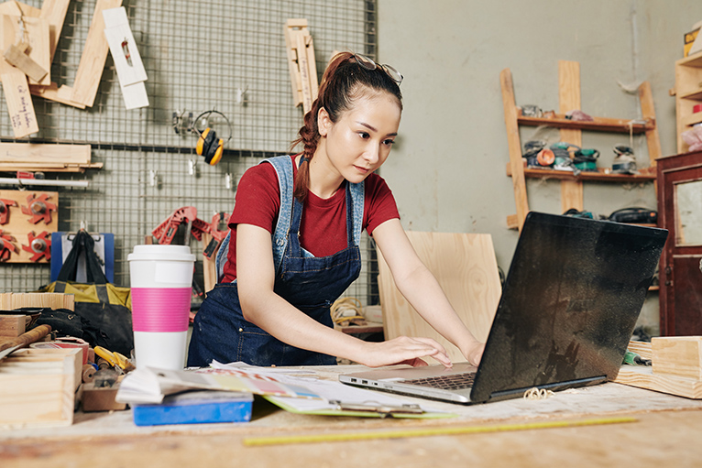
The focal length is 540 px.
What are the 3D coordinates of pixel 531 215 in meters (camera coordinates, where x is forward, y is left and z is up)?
(0.72, -0.24, 0.02)

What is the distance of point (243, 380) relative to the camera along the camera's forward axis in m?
0.74

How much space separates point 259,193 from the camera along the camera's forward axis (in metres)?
1.37

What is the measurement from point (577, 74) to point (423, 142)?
1279 millimetres

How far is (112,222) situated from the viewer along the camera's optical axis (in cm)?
299

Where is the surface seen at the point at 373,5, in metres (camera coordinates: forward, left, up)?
(3.40, -0.14, 1.44)

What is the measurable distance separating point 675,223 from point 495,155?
1122 millimetres

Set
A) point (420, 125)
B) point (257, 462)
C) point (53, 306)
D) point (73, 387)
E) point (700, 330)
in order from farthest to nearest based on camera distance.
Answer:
point (420, 125) → point (700, 330) → point (53, 306) → point (73, 387) → point (257, 462)

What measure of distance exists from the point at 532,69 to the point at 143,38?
2504 millimetres

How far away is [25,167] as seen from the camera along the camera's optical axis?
282cm

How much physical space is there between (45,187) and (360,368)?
7.94 ft

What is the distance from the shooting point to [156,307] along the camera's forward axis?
750 millimetres

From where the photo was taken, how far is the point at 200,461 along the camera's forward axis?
53cm

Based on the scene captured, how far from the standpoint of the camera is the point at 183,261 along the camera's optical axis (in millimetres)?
753

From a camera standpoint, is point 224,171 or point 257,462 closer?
point 257,462

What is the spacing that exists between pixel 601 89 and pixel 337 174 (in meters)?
3.03

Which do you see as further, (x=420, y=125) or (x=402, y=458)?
(x=420, y=125)

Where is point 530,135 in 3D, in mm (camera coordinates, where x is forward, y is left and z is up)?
(3590, -1191, 658)

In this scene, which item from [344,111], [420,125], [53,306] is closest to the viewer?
[344,111]

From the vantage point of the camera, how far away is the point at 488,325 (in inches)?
110

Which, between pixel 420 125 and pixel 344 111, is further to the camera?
pixel 420 125

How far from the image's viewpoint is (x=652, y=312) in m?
3.68

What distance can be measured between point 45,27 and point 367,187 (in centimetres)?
227
